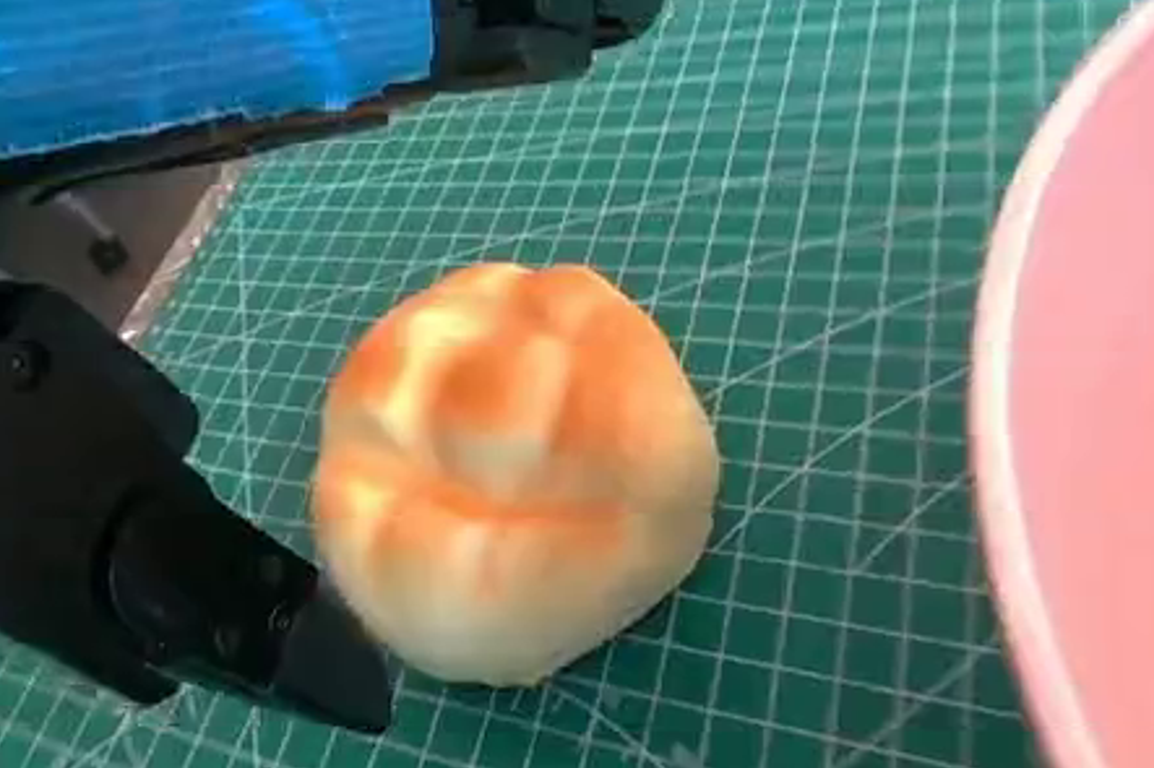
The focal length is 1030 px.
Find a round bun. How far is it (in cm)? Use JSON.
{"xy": [514, 464], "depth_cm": 16.9}
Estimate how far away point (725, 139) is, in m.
0.264
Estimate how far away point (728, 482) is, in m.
0.200
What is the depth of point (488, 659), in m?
0.172
